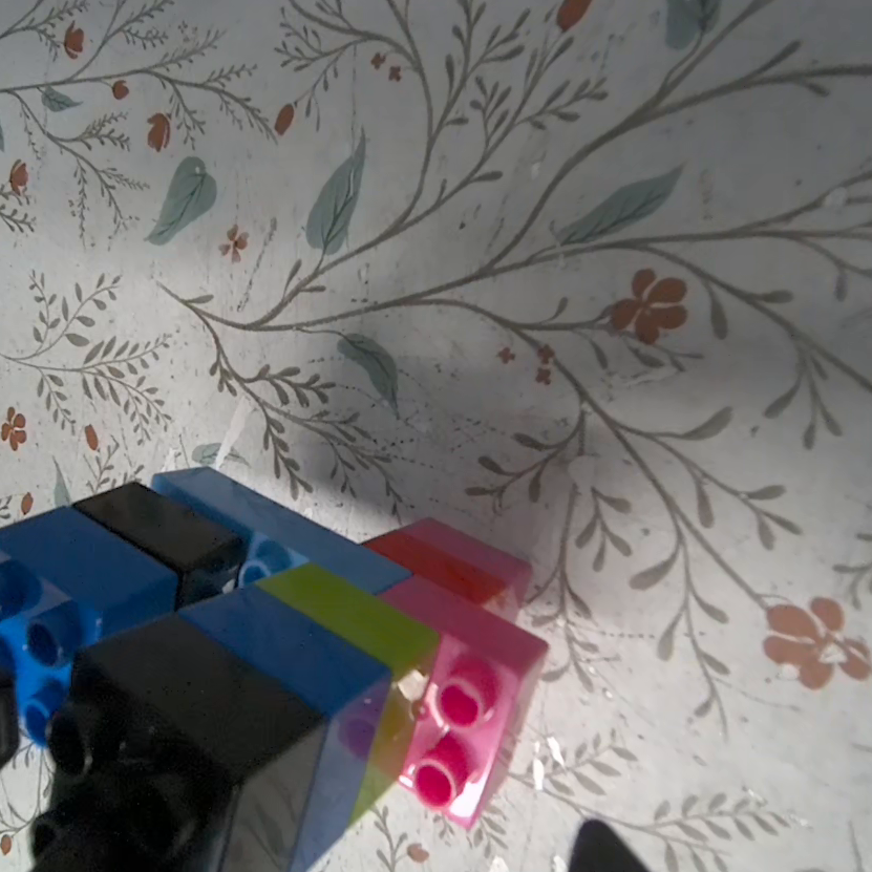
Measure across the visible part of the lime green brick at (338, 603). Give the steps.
Real size ≈ 3.0 cm
Opposite edges: (289, 570), (428, 664)
Size in pixels = sqrt((428 - 289)^2 + (664 - 570)^2) = 168 px
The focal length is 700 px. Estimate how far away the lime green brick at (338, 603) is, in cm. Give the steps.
Distance from the camera = focal length * real size / size in pixels = 700 * 3.0 / 168 = 12.5 cm
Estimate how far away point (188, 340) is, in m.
0.237
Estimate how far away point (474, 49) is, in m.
0.179
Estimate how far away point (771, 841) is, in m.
0.157
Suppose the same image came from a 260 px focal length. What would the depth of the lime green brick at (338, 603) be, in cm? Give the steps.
Distance from the camera = focal length * real size / size in pixels = 260 * 3.0 / 168 = 4.6 cm
